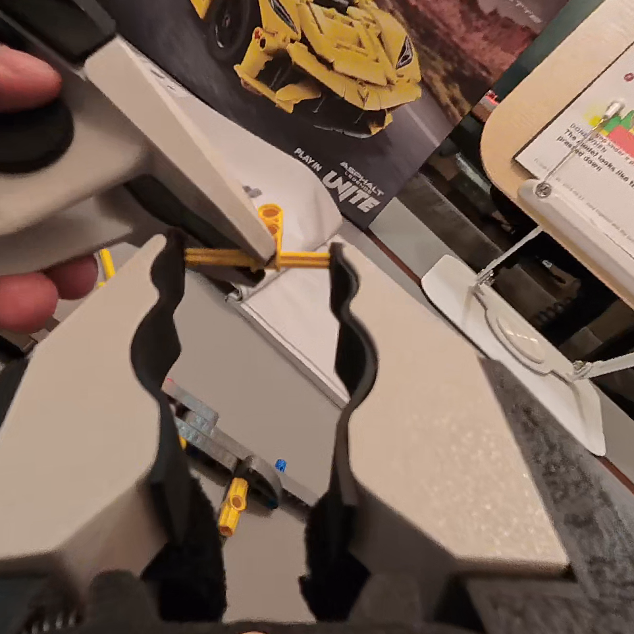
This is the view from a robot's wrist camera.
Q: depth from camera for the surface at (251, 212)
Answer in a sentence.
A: From the lens, the surface at (251, 212) is about 13.4 cm away.
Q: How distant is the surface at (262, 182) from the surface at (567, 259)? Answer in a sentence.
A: The straight-line distance between the surface at (567, 259) and the surface at (262, 182) is 198.8 cm.
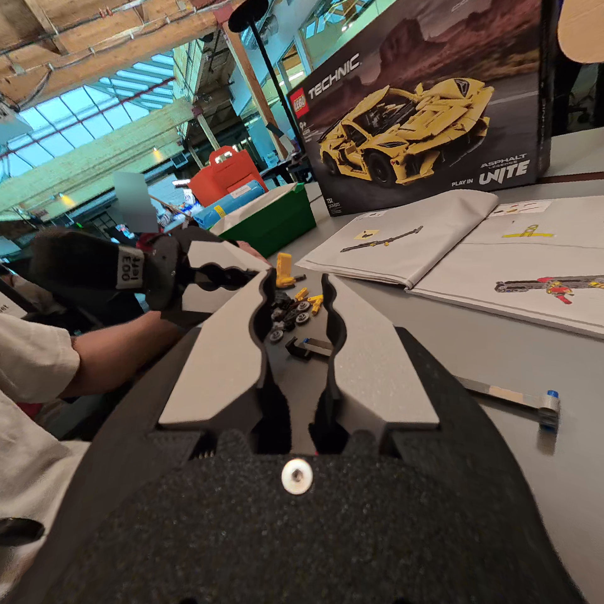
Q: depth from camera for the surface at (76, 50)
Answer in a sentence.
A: From the lens, the surface at (76, 50) is about 350.0 cm away.
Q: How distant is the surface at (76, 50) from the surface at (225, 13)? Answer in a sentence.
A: The straight-line distance between the surface at (225, 13) and the surface at (76, 50) is 223.2 cm.
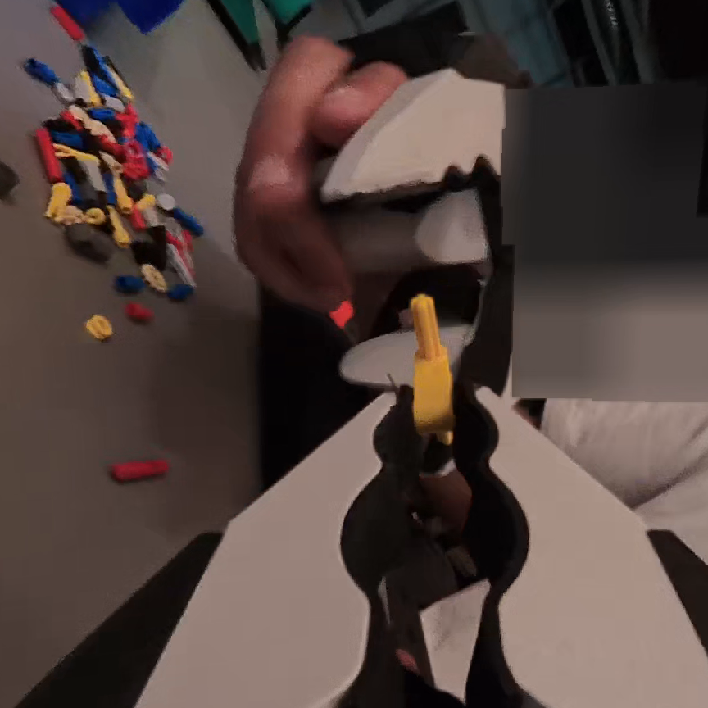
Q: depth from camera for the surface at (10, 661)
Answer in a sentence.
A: From the lens, the surface at (10, 661) is about 14.1 cm away.
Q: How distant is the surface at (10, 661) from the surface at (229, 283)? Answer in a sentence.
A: The straight-line distance between the surface at (229, 283) and the surface at (10, 661) is 26.0 cm.
